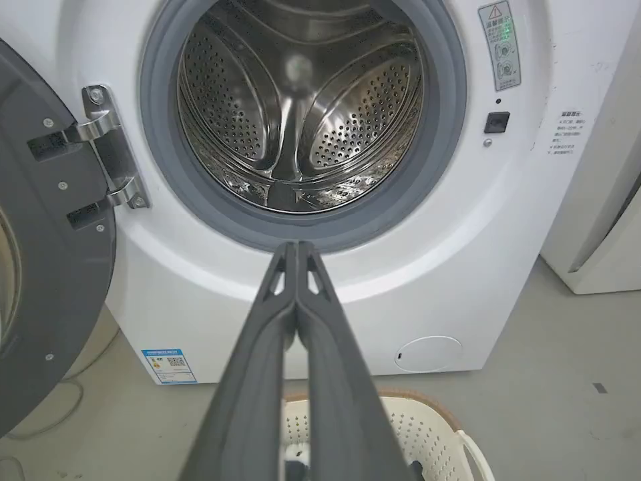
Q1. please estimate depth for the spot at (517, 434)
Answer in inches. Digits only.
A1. 21.7

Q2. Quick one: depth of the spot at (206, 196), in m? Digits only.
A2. 0.395

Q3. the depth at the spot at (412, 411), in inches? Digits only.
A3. 18.2

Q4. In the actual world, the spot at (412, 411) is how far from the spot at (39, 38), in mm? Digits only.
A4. 598

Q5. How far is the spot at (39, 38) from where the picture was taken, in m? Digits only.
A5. 0.258

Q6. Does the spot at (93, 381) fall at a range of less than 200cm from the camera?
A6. Yes

